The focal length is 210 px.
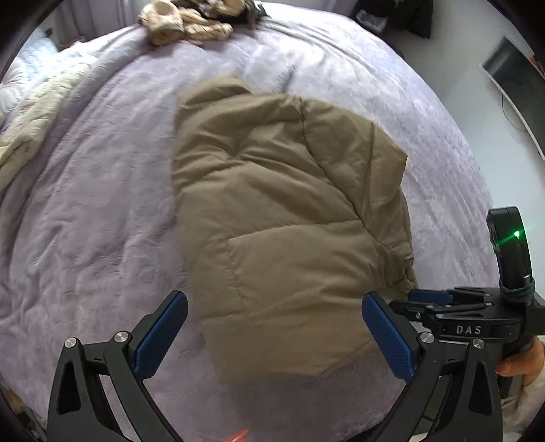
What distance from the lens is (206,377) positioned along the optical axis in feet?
0.786

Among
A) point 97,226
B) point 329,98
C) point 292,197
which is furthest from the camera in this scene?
point 329,98

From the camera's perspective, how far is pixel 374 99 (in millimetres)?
422

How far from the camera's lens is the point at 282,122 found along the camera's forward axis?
247mm

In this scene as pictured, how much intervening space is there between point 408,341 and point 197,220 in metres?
0.220

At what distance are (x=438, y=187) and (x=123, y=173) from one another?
26.45 inches

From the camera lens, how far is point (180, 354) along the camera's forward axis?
24.5 centimetres

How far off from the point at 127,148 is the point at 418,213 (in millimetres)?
604

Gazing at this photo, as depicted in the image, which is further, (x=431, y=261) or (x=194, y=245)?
(x=431, y=261)

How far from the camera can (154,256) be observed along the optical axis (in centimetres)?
27.5

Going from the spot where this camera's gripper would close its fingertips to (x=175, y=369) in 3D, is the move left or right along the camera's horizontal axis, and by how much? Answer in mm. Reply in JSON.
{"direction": "left", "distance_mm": 148}

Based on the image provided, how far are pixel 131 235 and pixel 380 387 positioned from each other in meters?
0.490

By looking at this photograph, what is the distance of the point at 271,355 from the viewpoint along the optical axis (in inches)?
7.14

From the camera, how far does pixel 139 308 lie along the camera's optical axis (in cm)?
25.3

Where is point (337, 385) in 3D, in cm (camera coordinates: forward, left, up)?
(24.8, -9.8, -23.8)

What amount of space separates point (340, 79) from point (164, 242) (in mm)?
563

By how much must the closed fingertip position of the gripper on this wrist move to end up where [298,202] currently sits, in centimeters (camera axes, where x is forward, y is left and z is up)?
(9.1, -2.6, 6.6)

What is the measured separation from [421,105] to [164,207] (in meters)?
0.782

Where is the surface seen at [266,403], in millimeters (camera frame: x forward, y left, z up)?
(235, 12, -256)

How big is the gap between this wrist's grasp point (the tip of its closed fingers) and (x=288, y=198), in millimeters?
116

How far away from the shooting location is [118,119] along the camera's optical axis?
33.6 cm

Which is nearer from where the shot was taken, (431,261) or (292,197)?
(292,197)

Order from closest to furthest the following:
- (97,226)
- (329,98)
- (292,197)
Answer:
(292,197)
(97,226)
(329,98)

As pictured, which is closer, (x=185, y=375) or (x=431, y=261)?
(x=185, y=375)

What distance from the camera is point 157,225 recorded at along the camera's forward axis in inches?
11.33

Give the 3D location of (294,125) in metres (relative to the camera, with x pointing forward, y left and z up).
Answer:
(0.245, -0.025, 0.137)

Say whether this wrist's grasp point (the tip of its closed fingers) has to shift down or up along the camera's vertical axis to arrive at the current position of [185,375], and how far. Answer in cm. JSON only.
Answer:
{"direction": "down", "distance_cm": 18.0}
